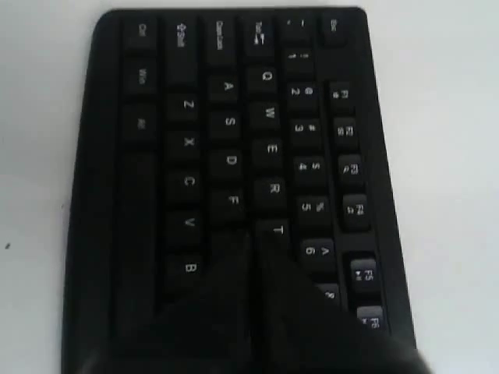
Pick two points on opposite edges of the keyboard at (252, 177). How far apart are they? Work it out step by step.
Real size ≈ 14.4 cm
Endpoints: (72, 193), (388, 166)
Apparent size = sqrt((388 - 72)^2 + (193 - 166)^2) = 317 px
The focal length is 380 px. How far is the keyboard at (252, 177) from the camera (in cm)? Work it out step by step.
Depth = focal length * real size / apparent size = 380 * 14.4 / 317 = 17.3 cm
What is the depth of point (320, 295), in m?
0.079
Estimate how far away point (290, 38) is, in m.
0.190
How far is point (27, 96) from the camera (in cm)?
19.4
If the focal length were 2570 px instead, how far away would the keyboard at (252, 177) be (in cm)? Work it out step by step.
Depth = focal length * real size / apparent size = 2570 * 14.4 / 317 = 116.7 cm
